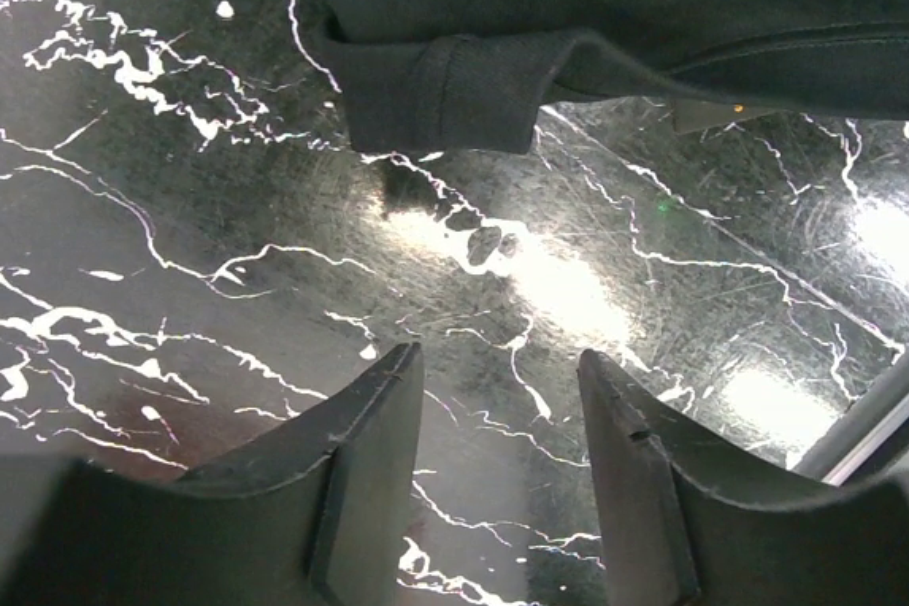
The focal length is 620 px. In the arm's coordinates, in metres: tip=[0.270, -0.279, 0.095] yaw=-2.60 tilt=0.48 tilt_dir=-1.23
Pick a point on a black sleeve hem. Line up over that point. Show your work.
Black sleeve hem: pixel (476, 81)
Spot straight below the gripper: (481, 249)
Gap right in the picture ~ -0.004 m
Gap up in the picture ~ 0.062 m
Picture right, in the arm's axes = (cos(yaw), sin(yaw)) = (cos(-2.60), sin(-2.60)) = (-0.857, -0.516)
Picture up, in the arm's axes = (-sin(yaw), cos(yaw)) = (0.516, -0.857)
Move = gap right * picture right + gap up * picture up = -0.004 * (-0.857, -0.516) + 0.062 * (0.516, -0.857) = (0.035, -0.051) m
Goal = tip + move = (0.270, -0.279) + (0.035, -0.051) = (0.305, -0.330) m
Length of the move = sqrt(0.035**2 + (-0.051)**2) = 0.062 m
Lined up before the move (within 0.02 m)? 0.062 >= 0.02, so no
